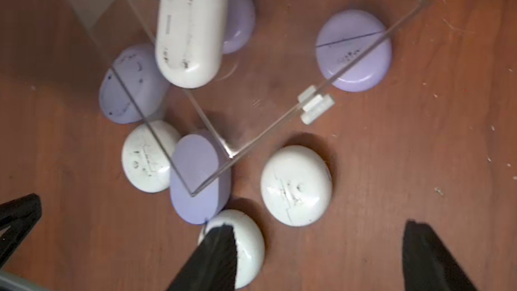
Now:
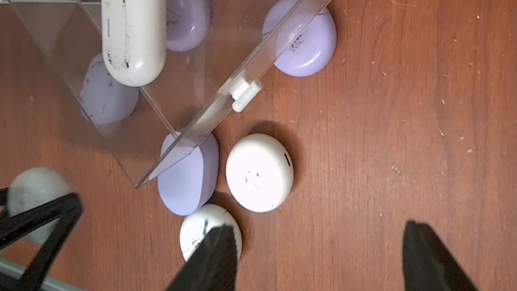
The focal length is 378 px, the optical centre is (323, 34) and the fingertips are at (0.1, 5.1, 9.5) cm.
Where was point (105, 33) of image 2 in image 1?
[162, 30]
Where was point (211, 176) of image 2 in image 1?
[227, 182]
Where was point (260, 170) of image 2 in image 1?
[300, 184]
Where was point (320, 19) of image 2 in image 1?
[382, 36]
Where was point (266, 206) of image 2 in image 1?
[301, 221]
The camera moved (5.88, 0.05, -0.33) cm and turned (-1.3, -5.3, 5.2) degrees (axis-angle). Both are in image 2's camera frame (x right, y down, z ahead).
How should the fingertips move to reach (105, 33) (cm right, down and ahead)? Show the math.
Match in image 1: (162, 30)
Lens distortion: small
Corrected for the turn = (162, 30) rotated by (1.3, 5.3, -5.2) degrees = (202, 34)
Shift in x = 202 − 105 = 97 px
Pixels from centre = 202 − 323 = -121 px
Depth = (focal length × move right − pixels from centre × move ahead) ÷ shift = (378 × 5.88 − (-121) × (-0.33)) ÷ 97 = (2222.64 − 39.93) ÷ 97 = 2182.71 ÷ 97 = 22.5 cm
Right of the camera = (x − centre x) × depth ÷ focal length = (105 − 323) × 22.5 ÷ 378 = -13.0 cm
Down from the camera = (y − centre y) × depth ÷ focal length = (33 − 34) × 22.5 ÷ 378 = -0.1 cm
Offset = (right, down, depth) − fingertips = (-13.0, -0.1, 22.5) − (0.1, 5.1, 9.5) = (-13.1, -5.2, 13.0) cm
Is that point where the fingertips would close? no
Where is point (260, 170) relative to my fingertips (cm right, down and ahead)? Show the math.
Match in image 1: (300, 184)
Lens distortion: small
Corrected for the turn = (300, 184) rotated by (1.3, 5.3, -5.2) degrees = (348, 174)
Shift in x = 348 − 260 = 88 px
Pixels from centre = 348 − 323 = 25 px
Depth = (focal length × move right − pixels from centre × move ahead) ÷ shift = (378 × 5.88 − 25 × (-0.33)) ÷ 88 = (2222.64 − (-8.25)) ÷ 88 = 2230.89 ÷ 88 = 25.4 cm
Right of the camera ≈ -4.2 cm
Down from the camera ≈ 8.5 cm
Offset = (right, down, depth) − fingertips = (-4.2, 8.5, 25.4) − (0.1, 5.1, 9.5) = (-4.3, 3.4, 15.9) cm
Is that point where the fingertips would close? no
